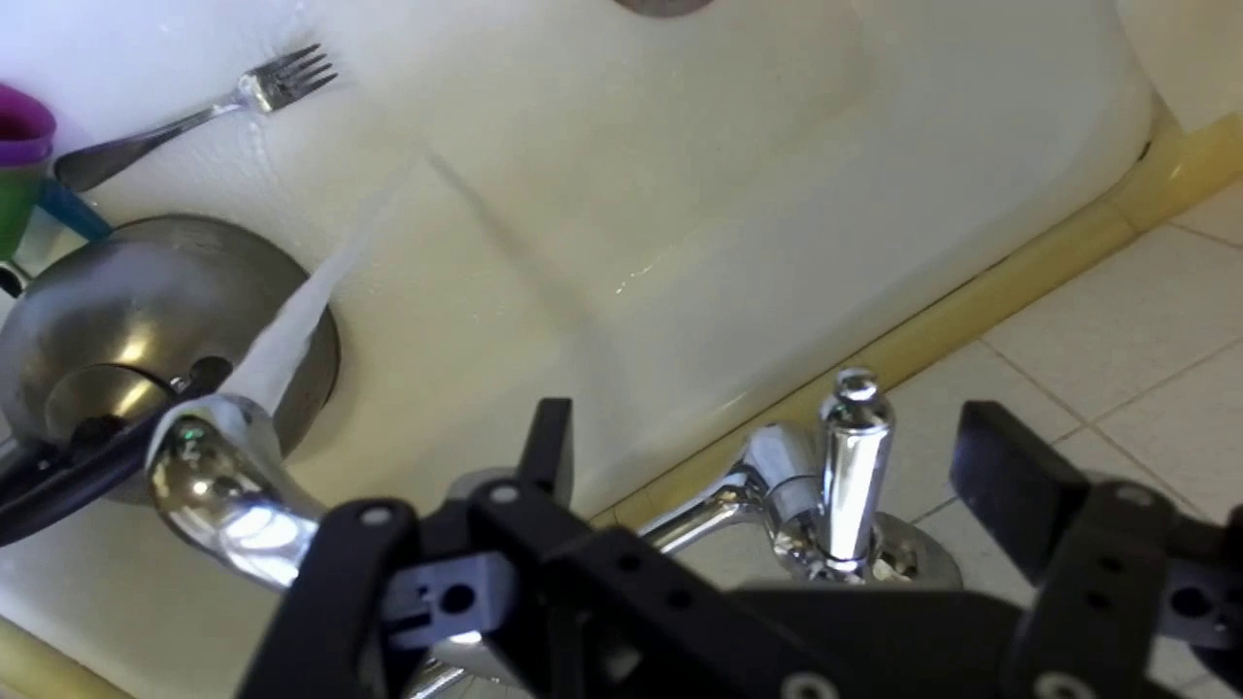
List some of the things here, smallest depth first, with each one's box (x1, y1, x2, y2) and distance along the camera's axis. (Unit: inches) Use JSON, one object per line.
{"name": "chrome faucet", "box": [147, 369, 961, 699], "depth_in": 6.6}
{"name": "green cup", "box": [0, 163, 45, 261], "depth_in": 17.5}
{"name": "metal bowl", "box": [0, 215, 340, 453], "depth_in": 17.5}
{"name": "purple cup", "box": [0, 83, 56, 167], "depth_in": 17.7}
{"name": "silver fork", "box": [53, 44, 337, 192], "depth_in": 18.3}
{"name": "white sink", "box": [0, 0, 1151, 697], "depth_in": 20.9}

